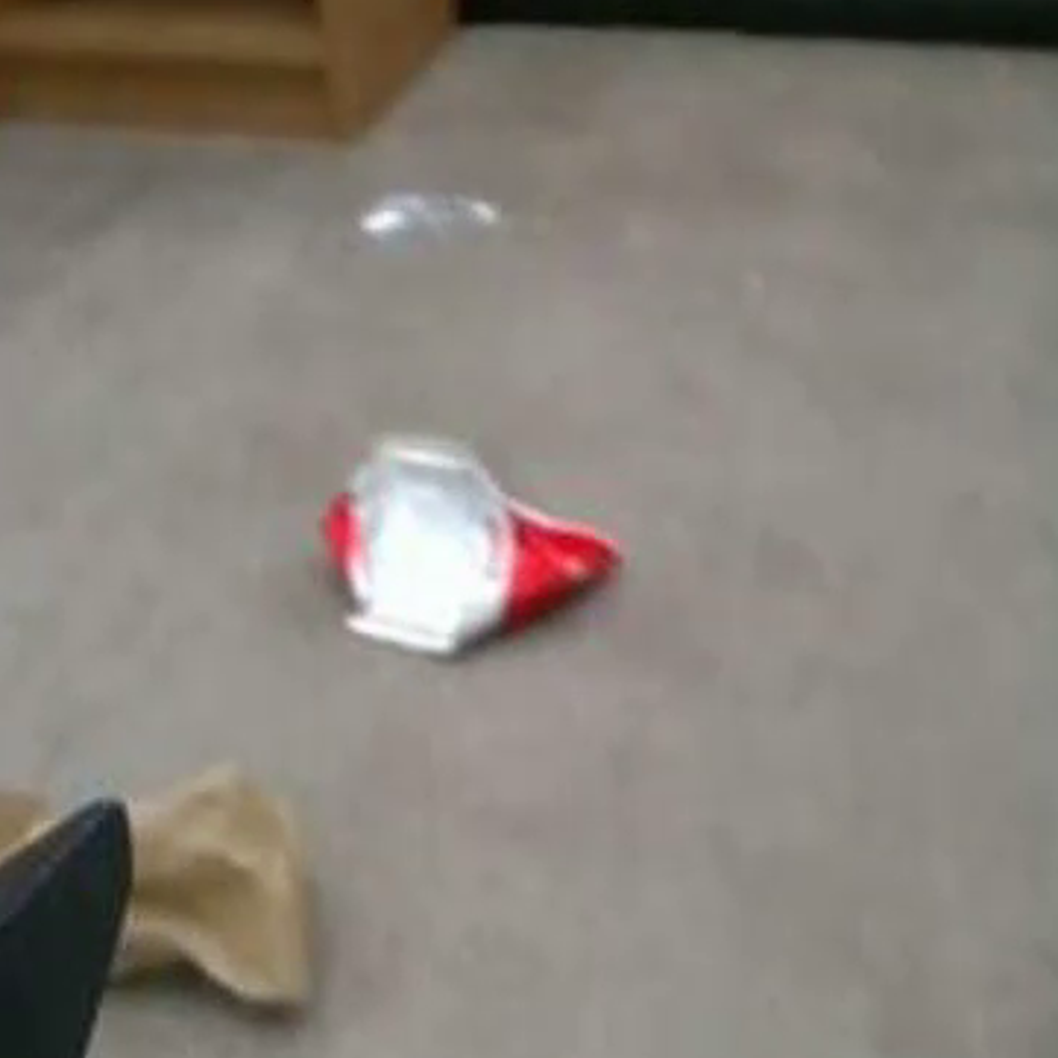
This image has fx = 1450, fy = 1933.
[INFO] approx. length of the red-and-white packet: 125 mm.
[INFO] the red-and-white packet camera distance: 766 mm.
